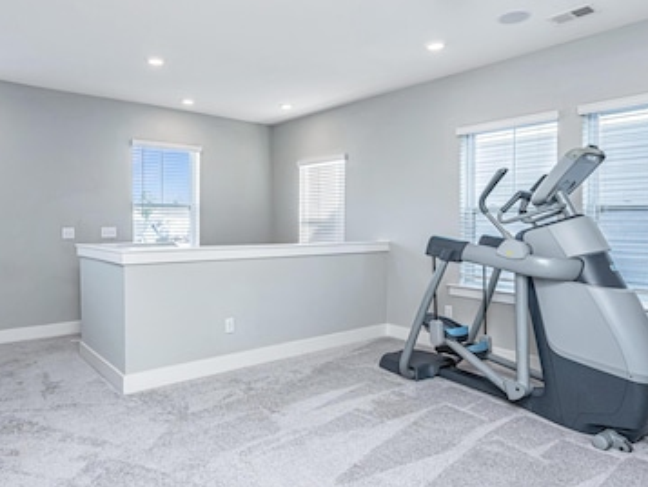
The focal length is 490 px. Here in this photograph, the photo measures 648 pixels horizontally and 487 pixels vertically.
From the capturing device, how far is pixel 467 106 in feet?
14.5

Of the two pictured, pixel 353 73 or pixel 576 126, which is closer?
pixel 576 126

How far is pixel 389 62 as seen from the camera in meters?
4.17

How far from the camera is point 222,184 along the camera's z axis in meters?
6.12

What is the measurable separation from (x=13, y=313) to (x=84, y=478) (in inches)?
124

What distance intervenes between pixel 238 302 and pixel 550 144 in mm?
2780

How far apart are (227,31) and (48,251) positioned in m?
3.05

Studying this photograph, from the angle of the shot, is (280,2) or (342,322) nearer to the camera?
(280,2)

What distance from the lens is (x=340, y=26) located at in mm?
3373

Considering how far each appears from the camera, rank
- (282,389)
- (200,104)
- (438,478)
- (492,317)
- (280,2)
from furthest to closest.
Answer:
(200,104)
(492,317)
(282,389)
(280,2)
(438,478)

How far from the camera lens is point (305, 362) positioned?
4.18m

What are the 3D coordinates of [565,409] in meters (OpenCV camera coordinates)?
(1.40, 0.97, 3.02)

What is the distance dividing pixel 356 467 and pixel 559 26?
10.4ft

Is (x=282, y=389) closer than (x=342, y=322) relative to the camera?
Yes

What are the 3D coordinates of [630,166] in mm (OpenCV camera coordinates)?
(2116, -547, 3558)

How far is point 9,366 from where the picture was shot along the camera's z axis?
3889 mm

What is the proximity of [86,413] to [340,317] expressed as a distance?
245 centimetres

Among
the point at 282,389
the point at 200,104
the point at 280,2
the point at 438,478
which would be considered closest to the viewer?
the point at 438,478

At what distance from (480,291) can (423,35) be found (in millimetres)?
2143

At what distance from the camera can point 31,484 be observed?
2.19 meters

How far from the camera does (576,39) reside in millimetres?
3716

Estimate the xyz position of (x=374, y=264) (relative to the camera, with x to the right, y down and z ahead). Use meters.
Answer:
(0.50, 0.20, 5.08)

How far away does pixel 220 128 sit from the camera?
240 inches
